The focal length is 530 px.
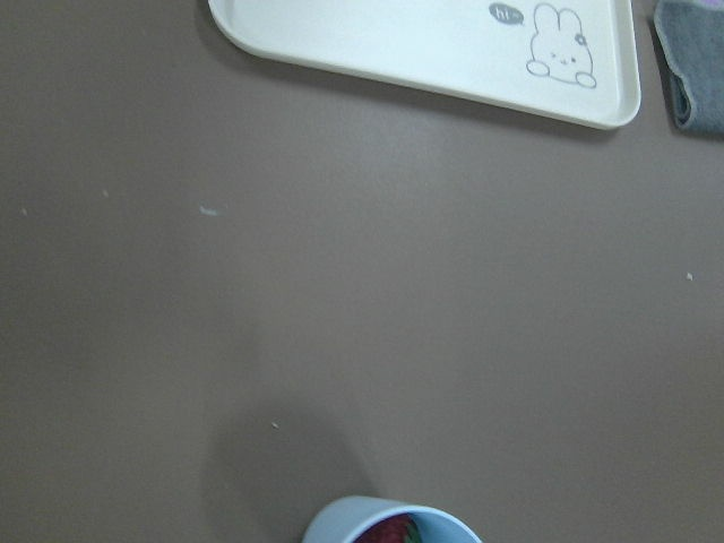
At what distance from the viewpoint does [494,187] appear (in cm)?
35.0

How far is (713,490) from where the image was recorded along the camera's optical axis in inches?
13.65

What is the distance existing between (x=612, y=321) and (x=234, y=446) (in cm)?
25.4

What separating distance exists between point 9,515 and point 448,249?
264mm

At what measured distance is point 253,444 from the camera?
0.891 feet

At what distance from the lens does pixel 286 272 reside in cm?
29.7

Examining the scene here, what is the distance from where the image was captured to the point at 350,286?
306 mm

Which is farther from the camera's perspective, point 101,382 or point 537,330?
point 537,330

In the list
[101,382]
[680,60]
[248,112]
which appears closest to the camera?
[101,382]

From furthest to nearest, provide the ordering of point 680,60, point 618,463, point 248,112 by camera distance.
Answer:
point 680,60, point 618,463, point 248,112

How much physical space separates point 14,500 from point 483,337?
10.08 inches

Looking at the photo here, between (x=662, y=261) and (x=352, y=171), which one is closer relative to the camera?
(x=352, y=171)

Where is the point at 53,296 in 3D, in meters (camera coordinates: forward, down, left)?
(0.260, 0.011, 0.153)

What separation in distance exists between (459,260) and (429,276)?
24 millimetres

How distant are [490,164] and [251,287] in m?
0.179

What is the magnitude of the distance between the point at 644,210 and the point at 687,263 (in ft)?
0.163

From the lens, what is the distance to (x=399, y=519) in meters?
0.273

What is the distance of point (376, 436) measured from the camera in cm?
29.1

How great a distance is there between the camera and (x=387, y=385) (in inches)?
11.77

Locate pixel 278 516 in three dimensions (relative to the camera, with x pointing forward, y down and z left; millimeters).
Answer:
(267, 123, 42)

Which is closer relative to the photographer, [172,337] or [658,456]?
[172,337]

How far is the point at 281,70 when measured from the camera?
32.3cm

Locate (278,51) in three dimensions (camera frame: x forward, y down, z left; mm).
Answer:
(319, -135, 51)
